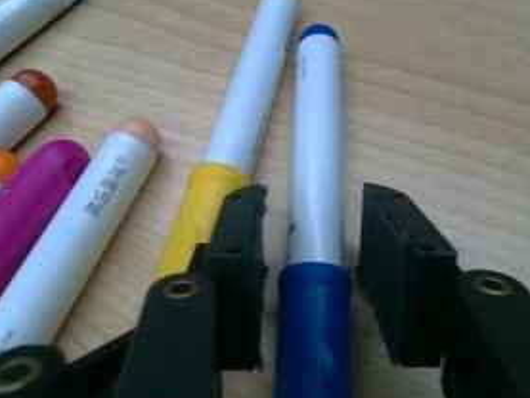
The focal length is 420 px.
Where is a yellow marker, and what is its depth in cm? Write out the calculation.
Location: (243, 127)
Edge pixels: (216, 126), (258, 143)
Apparent size = sqrt((258 - 216)^2 + (143 - 126)^2) = 45 px
True size: about 1.2 cm
Depth = focal length * true size / apparent size = 420 * 1.2 / 45 = 11.2 cm
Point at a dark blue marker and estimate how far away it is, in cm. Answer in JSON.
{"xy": [314, 161], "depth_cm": 10.0}
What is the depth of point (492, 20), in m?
0.164
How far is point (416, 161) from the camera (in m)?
0.129
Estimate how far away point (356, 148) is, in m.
0.132
